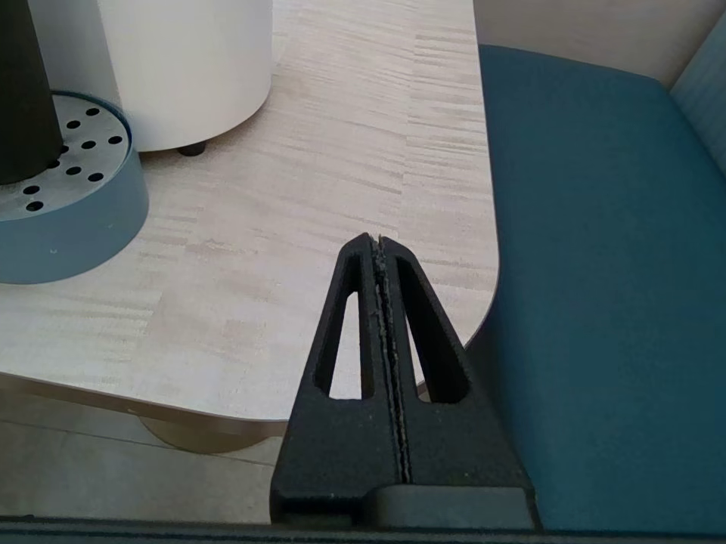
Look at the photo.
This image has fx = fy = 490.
Give the depth of the perforated drip tray at 24,219 relative to the camera. Give it in mm.
229

Depth to point 94,293, please. Give it in mm.
263

Tell me how far into the scene point 631,248 sits, measured from the camera. Give it in mm.
770

Looking at this photo, what's the depth of point 507,390 (mm)?
599

